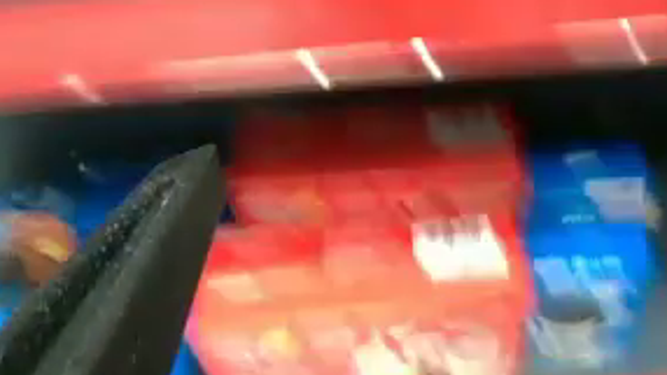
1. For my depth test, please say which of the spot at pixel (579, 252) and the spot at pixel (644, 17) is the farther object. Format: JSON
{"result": "spot at pixel (579, 252)"}
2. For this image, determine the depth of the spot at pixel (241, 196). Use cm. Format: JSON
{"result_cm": 61.8}
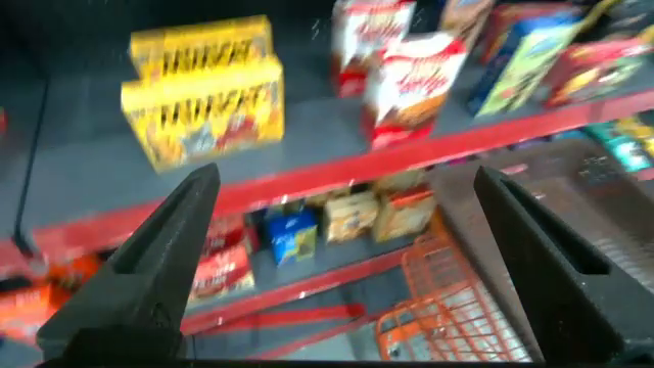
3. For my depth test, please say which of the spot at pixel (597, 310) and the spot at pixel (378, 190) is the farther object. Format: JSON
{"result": "spot at pixel (378, 190)"}
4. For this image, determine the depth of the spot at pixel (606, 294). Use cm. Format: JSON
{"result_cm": 7.1}
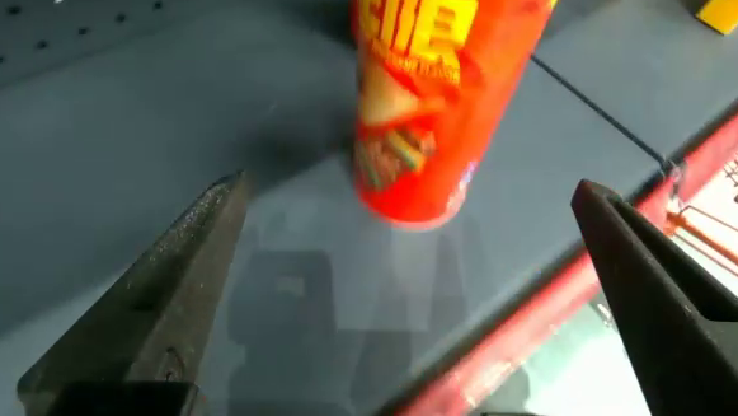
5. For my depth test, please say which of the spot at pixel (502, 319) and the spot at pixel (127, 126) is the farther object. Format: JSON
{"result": "spot at pixel (127, 126)"}
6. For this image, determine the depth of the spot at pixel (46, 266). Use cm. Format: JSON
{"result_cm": 21.2}
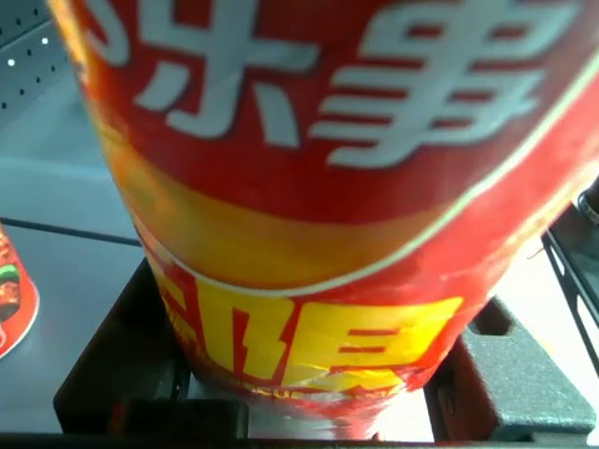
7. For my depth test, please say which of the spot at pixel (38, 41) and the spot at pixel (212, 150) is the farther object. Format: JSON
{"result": "spot at pixel (38, 41)"}
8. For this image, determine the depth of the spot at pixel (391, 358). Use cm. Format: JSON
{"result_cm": 6.9}
